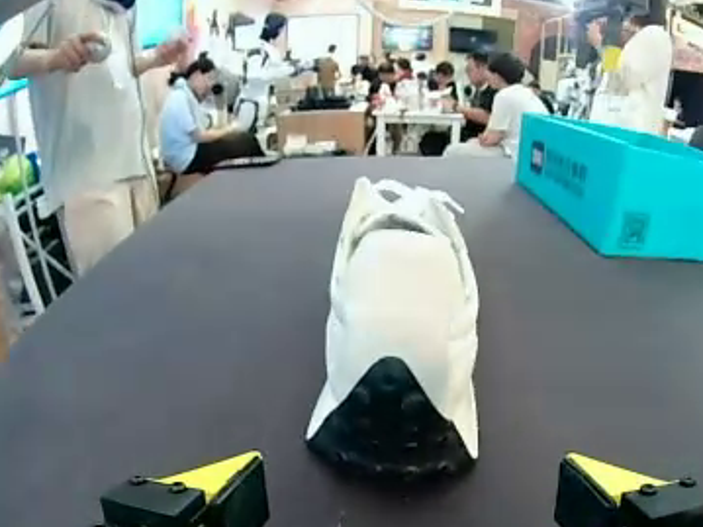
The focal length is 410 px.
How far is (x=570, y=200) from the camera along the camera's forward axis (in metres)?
0.512

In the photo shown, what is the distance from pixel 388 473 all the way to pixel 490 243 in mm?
343

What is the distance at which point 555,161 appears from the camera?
56.2cm

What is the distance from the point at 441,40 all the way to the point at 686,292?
667.2 cm

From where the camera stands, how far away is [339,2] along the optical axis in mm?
5786

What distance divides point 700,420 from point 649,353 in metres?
0.079

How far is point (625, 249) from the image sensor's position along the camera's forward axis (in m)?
0.421

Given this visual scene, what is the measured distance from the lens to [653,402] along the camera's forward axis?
0.695 ft

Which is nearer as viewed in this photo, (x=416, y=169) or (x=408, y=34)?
(x=416, y=169)

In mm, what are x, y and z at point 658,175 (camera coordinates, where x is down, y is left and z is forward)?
(-116, -351, 377)

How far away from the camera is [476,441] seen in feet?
0.645

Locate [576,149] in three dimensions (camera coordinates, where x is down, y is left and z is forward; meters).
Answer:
(-0.165, -0.299, 0.489)

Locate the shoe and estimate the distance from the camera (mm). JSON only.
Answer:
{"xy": [396, 322], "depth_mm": 159}

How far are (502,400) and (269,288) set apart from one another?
234 millimetres

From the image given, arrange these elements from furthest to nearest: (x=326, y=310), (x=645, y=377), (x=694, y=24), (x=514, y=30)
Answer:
(x=514, y=30) > (x=694, y=24) > (x=326, y=310) > (x=645, y=377)

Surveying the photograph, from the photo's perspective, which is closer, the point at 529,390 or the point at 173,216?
the point at 529,390

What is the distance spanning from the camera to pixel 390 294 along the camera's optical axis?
16.3 cm

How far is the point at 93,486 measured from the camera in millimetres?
178
